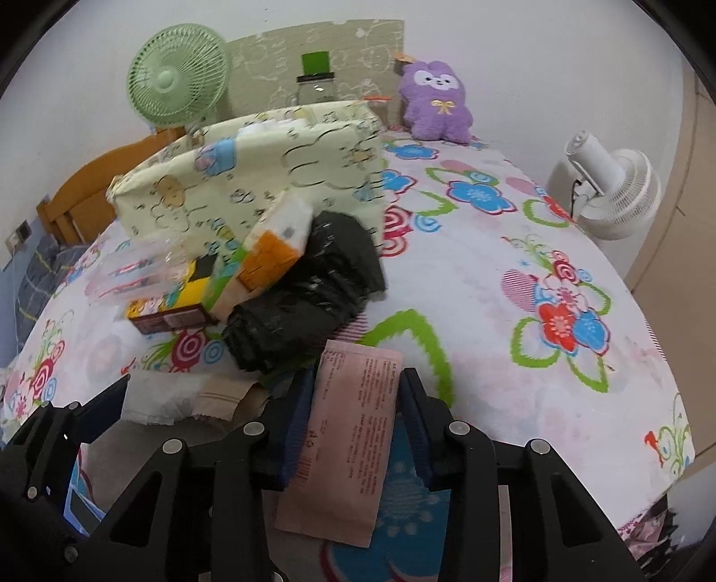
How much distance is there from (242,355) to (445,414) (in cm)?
8.7

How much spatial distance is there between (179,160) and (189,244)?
6.5cm

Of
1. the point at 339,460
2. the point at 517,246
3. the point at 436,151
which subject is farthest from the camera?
the point at 436,151

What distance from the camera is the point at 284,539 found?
81mm

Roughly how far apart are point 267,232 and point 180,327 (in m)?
0.10

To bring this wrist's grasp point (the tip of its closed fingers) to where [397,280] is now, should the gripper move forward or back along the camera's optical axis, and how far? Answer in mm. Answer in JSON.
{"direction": "forward", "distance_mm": 50}

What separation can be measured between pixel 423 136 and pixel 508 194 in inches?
9.68

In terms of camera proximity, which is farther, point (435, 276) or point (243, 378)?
point (435, 276)

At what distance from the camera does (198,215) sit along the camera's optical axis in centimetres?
15.3

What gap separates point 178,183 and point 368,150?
11.8cm

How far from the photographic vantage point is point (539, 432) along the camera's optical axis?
0.10 m

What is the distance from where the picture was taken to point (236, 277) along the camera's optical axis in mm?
127

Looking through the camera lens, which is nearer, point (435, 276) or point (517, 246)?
point (435, 276)

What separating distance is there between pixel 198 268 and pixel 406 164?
0.29 metres

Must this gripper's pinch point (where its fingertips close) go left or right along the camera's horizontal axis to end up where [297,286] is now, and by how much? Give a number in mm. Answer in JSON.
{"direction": "left", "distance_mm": 30}

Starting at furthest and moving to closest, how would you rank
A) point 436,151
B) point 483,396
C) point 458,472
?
point 436,151, point 483,396, point 458,472

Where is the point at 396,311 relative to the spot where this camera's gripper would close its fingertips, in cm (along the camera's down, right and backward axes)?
(-3.4, 2.3, -3.3)

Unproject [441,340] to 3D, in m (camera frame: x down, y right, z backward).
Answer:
(0.019, 0.047, -0.145)

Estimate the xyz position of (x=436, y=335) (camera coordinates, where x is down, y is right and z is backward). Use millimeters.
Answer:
(16, 45, -148)

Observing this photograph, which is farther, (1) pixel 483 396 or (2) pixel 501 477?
(1) pixel 483 396

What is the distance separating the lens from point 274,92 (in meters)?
0.47

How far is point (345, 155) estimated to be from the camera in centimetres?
13.6

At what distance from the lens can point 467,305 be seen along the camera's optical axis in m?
0.16

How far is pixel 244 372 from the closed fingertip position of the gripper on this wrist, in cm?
6.3

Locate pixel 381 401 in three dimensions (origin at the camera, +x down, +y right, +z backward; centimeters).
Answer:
(4.0, 1.1, -11.2)

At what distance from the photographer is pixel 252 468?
2.46 inches

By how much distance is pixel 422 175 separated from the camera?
30.4 centimetres
